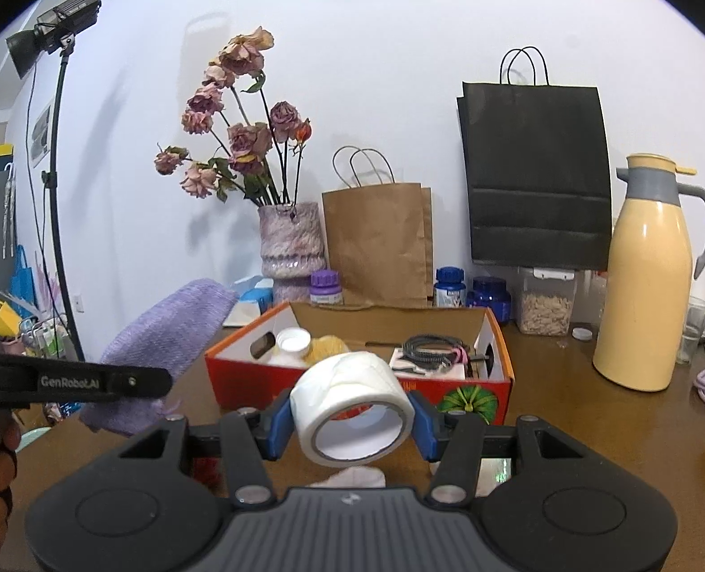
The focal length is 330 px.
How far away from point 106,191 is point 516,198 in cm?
129.0

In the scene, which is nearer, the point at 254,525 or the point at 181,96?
the point at 254,525

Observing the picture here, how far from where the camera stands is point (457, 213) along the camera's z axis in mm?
623

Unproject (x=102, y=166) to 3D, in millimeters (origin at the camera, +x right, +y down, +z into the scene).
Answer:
(-944, -485, 942)

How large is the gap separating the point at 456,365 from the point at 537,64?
0.613 m

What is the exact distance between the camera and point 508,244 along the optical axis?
0.497 metres

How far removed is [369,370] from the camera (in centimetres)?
11.8

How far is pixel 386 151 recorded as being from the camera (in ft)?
2.095

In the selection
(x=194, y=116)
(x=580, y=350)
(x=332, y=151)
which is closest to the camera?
(x=580, y=350)

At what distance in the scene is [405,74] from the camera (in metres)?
0.581

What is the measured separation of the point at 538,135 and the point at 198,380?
65.5 centimetres

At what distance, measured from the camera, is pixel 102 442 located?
0.272m

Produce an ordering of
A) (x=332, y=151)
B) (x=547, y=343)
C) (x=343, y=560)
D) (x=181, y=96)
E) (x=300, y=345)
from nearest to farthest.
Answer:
(x=343, y=560), (x=300, y=345), (x=547, y=343), (x=332, y=151), (x=181, y=96)

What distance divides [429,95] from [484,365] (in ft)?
1.719

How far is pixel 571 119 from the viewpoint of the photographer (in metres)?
0.411

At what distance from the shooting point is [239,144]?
506mm

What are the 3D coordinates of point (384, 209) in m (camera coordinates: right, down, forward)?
(0.058, -0.141, 0.597)

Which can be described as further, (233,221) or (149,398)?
(233,221)

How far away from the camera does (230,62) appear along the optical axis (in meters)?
0.385

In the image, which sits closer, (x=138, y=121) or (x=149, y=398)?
(x=149, y=398)

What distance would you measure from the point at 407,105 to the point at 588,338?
0.562m

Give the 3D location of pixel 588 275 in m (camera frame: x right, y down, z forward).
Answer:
(0.479, -0.033, 0.552)

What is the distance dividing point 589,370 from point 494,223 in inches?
10.79
